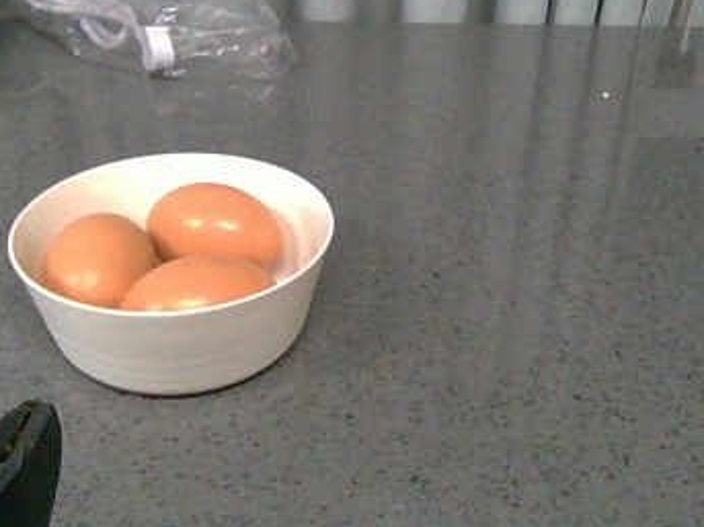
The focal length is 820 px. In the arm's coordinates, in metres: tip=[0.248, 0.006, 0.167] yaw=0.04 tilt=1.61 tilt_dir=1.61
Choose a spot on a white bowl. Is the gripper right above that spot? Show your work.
White bowl: pixel (175, 353)
Going straight down, the gripper lands: below the picture
Error right in the picture ≈ -0.055 m
Error up in the picture ≈ 0.143 m
Picture right, in the arm's axes = (cos(yaw), sin(yaw)) = (cos(0.04), sin(0.04)) = (0.999, 0.040)
Picture up, in the arm's axes = (-sin(yaw), cos(yaw)) = (-0.040, 0.999)
Move = error right × picture right + error up × picture up = -0.055 × (0.999, 0.040) + 0.143 × (-0.040, 0.999) = (-0.061, 0.141) m
Goal = tip + move = (0.248, 0.006) + (-0.061, 0.141) = (0.187, 0.147) m
Distance to move = √((-0.061)² + 0.141²) = 0.154 m
Lined up (within 0.02 m)? 0.154 ≥ 0.02, so no
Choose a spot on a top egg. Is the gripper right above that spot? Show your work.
Top egg: pixel (208, 216)
Going straight down, the gripper lands: below the picture
Error right in the picture ≈ -0.051 m
Error up in the picture ≈ 0.216 m
Picture right, in the arm's axes = (cos(yaw), sin(yaw)) = (cos(0.04), sin(0.04)) = (0.999, 0.040)
Picture up, in the arm's axes = (-sin(yaw), cos(yaw)) = (-0.040, 0.999)
Move = error right × picture right + error up × picture up = -0.051 × (0.999, 0.040) + 0.216 × (-0.040, 0.999) = (-0.060, 0.214) m
Goal = tip + move = (0.248, 0.006) + (-0.060, 0.214) = (0.188, 0.220) m
Distance to move = √((-0.060)² + 0.214²) = 0.222 m
Lined up (within 0.02 m)? 0.222 ≥ 0.02, so no
